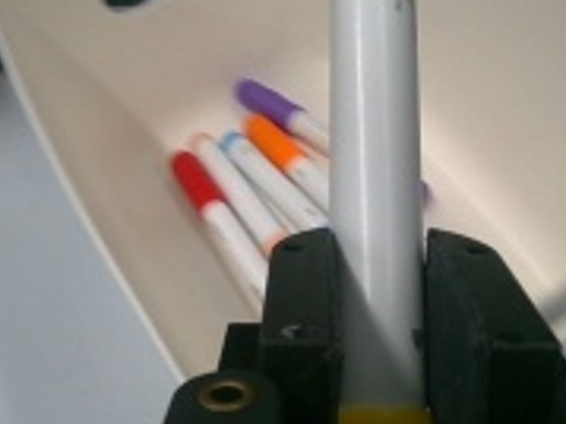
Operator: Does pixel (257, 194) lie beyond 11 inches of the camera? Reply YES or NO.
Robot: YES
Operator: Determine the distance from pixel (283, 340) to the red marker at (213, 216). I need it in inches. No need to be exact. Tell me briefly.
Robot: Close to 11 inches.
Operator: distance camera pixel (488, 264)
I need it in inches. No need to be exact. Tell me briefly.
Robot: Roughly 3 inches.
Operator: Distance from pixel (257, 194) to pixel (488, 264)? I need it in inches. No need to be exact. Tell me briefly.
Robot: Roughly 11 inches.
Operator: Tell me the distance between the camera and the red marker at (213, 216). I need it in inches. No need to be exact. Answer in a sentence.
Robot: I'd say 14 inches.
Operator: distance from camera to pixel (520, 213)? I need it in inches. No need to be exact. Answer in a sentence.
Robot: It's 13 inches away.
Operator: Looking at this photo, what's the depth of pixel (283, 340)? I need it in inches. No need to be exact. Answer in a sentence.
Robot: Its depth is about 3 inches.
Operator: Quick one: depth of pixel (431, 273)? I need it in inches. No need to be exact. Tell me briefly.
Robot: 4 inches from the camera.
